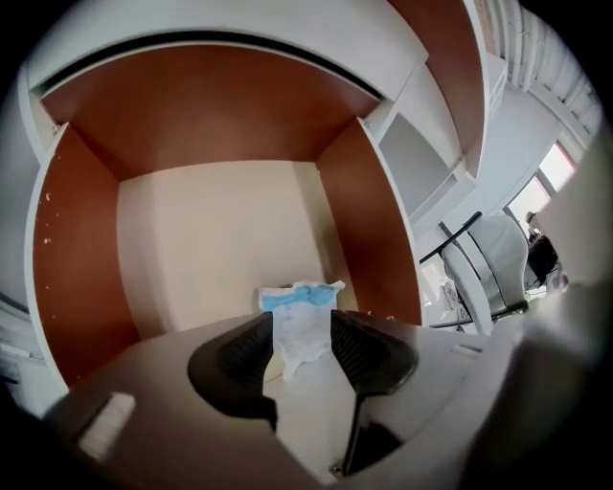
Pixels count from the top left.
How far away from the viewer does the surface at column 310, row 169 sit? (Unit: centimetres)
20.5 centimetres
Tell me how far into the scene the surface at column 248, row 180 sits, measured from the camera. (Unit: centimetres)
16.1 centimetres
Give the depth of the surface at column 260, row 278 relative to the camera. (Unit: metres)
0.152 metres
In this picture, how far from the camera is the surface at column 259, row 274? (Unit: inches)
6.0 inches
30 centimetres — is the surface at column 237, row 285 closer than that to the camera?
Yes
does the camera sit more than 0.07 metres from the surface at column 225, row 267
Yes
